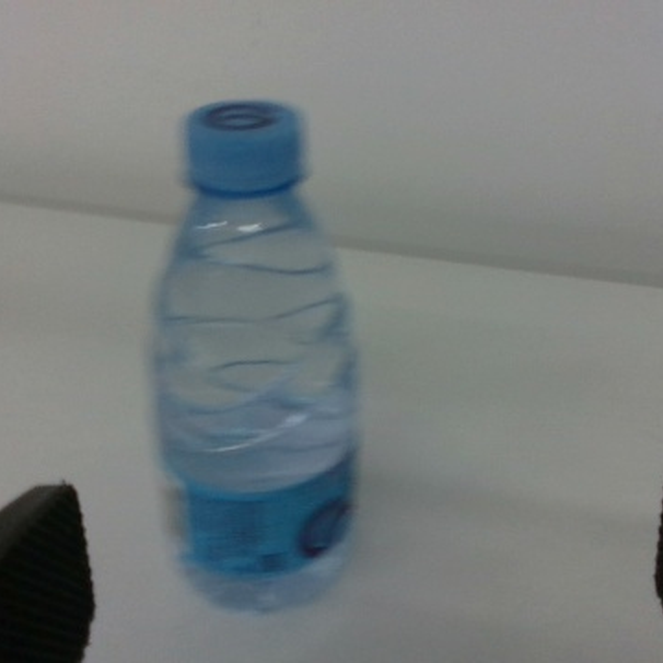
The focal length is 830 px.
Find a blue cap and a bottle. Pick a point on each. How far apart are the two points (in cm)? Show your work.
Blue cap: at (242, 131), depth ≈ 23.2 cm
Bottle: at (266, 472), depth ≈ 24.9 cm
Gap in the image plane ≈ 9.8 cm
Depth gap = 24.9 - 23.2 = 1.7 cm
Straight-line distance = √(gap in the image plane² + depth gap²) = √(9.8² + 1.7²) = 9.9 cm
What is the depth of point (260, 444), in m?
0.25
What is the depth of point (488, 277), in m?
0.49
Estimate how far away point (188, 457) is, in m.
0.25
